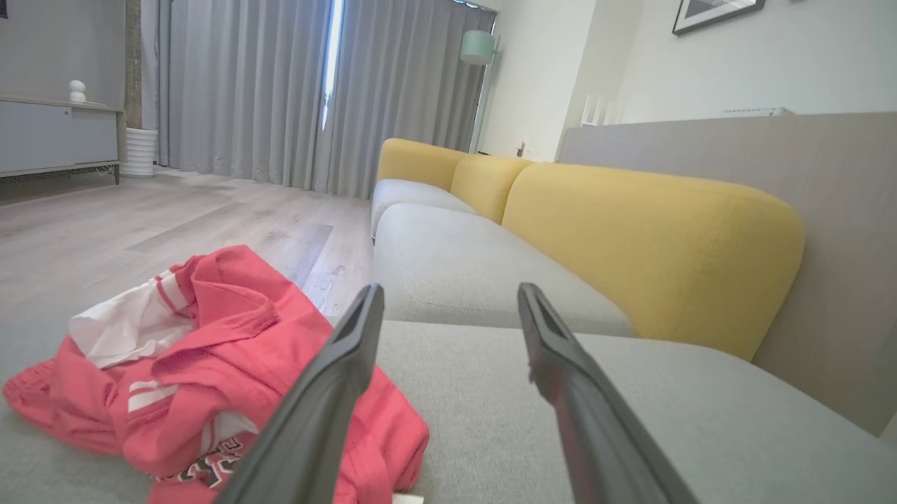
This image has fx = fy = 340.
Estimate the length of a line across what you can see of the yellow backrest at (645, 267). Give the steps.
Actual size ≈ 39.7 cm
Opposite edges: (633, 325), (666, 175)
Size in the image = √((666 - 633)² + (325 - 175)²) = 154 px
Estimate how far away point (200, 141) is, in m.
3.111
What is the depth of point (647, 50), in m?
1.694
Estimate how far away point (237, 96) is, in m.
3.071
